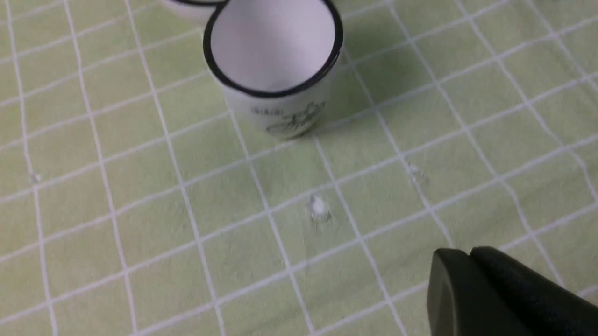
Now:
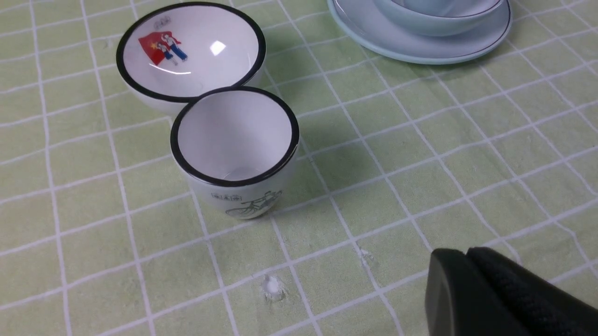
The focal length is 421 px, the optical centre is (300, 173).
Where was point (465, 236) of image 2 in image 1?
[525, 146]
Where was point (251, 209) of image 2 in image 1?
[292, 125]
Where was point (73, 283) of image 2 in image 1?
[121, 209]
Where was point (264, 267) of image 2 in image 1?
[309, 187]
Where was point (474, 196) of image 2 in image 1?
[536, 101]
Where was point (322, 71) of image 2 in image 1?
out of view
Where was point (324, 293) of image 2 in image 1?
[372, 211]
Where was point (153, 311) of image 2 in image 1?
[201, 234]
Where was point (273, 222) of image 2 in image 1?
[315, 140]
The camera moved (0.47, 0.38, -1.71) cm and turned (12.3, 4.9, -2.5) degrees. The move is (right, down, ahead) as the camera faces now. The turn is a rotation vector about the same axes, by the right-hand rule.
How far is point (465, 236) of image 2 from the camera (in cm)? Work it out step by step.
Match in image 1: (525, 146)
Lens distortion: small
Without the rotation = (525, 146) rotated by (-12.3, -4.9, 2.5) degrees = (482, 245)
Disparity in x = 482 − 465 = 17 px
Pixels from centre = 482 − 300 = 182 px
Depth = (focal length × move right − pixels from centre × move ahead) ÷ disparity = (421 × 0.47 − 182 × (-1.71)) ÷ 17 = (197.87 − (-311.22)) ÷ 17 = 509.09 ÷ 17 = 29.9 cm
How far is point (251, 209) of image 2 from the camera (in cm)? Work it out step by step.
Match in image 1: (292, 125)
Lens distortion: small
Without the rotation = (292, 125) rotated by (-12.3, -4.9, 2.5) degrees = (256, 215)
Disparity in y = 215 − 209 = 6 px, too small to triangulate
Estimated depth ≈ 26.6 cm
